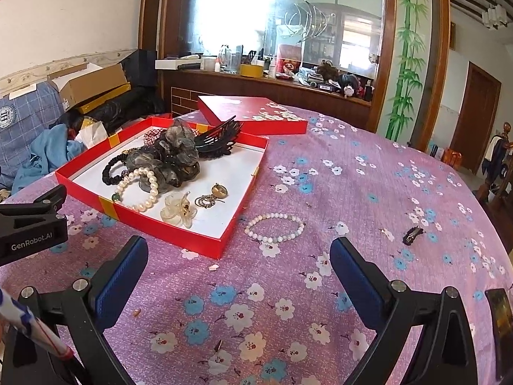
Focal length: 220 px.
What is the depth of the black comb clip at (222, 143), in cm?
39.6
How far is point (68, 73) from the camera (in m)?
1.01
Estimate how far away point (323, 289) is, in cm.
17.8
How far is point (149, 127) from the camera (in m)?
0.45
